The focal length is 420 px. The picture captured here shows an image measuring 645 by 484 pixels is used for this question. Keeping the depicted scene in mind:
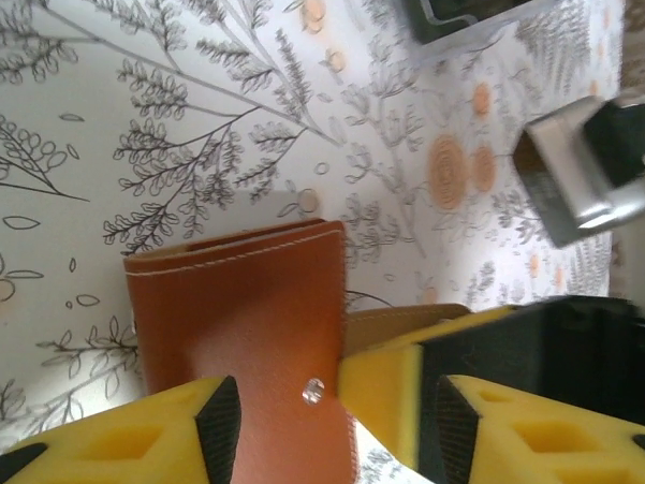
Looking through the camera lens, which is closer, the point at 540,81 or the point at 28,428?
the point at 28,428

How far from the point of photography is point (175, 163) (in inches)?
4.71

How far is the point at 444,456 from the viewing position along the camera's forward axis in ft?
0.29

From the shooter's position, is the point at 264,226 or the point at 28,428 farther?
the point at 264,226

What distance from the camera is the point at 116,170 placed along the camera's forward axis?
10.9 cm

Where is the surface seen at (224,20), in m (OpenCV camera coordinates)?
(-0.030, -0.067, 0.127)

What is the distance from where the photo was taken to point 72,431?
0.218ft

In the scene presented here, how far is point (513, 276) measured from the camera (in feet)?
0.93

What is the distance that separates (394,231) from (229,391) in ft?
0.40

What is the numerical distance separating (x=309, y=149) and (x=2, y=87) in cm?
8.9

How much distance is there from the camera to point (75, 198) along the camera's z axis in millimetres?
103

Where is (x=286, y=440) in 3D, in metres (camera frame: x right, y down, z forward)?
(-0.011, 0.061, 0.128)

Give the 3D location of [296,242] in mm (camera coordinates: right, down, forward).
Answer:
(-8, 0, 124)

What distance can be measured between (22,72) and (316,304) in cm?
9.5

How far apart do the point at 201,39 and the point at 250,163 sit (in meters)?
0.04

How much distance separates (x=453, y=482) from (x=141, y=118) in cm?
11.5

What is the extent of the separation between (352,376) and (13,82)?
0.397ft

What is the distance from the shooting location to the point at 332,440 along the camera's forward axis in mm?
145

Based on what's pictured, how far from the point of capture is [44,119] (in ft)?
0.32

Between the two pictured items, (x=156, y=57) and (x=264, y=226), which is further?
(x=264, y=226)

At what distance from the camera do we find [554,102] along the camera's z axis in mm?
315

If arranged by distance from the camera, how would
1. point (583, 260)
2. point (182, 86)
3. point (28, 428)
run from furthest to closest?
point (583, 260) → point (182, 86) → point (28, 428)

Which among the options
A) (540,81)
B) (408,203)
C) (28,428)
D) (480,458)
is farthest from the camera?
(540,81)
